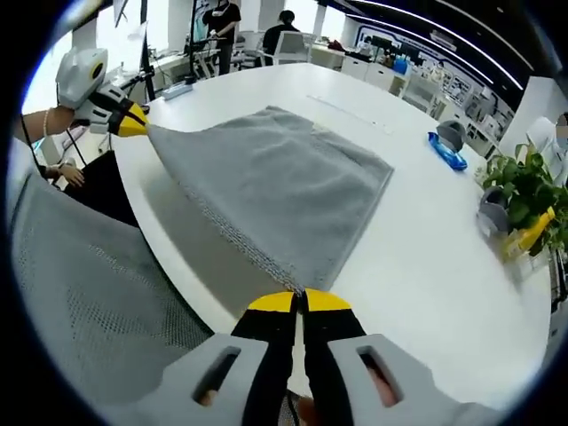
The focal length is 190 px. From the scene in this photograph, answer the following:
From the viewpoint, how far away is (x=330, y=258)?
0.216m

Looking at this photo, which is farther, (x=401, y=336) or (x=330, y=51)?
(x=330, y=51)

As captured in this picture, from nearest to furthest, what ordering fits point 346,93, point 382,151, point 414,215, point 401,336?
1. point 401,336
2. point 414,215
3. point 382,151
4. point 346,93

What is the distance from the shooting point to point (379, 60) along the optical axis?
2.388m

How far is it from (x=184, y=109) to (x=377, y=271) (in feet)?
1.954

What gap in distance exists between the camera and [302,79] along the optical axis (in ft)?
2.196

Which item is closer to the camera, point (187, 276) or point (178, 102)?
point (187, 276)

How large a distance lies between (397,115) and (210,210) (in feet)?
2.388

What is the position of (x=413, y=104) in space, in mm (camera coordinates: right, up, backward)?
(1610, 1399, -1862)

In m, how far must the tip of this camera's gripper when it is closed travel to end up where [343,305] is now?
0.044

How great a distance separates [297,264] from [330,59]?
3675mm

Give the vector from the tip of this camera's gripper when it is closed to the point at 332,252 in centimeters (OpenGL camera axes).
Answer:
(3.6, 0.1, -9.3)

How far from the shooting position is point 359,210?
0.856ft

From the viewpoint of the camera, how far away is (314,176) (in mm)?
286

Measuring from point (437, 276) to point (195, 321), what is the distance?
335 millimetres

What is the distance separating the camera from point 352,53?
6.587 ft

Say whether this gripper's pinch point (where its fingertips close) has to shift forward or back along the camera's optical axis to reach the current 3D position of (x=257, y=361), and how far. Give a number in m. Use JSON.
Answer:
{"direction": "back", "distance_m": 0.082}

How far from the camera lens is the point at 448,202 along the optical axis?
31.8cm

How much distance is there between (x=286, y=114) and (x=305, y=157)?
17.3 cm

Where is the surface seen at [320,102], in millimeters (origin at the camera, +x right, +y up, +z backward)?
(84, 326, -510)

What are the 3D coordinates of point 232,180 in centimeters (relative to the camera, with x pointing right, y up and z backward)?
(-8.7, 3.9, -25.3)

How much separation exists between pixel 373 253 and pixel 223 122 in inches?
14.98

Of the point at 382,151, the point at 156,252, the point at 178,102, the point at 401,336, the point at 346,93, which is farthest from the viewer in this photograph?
the point at 346,93

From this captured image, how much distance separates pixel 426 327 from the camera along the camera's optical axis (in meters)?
0.165

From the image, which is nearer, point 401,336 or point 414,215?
point 401,336

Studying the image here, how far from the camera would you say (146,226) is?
0.686 ft

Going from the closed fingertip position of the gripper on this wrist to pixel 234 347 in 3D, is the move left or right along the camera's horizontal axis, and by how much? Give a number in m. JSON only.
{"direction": "left", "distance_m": 0.033}
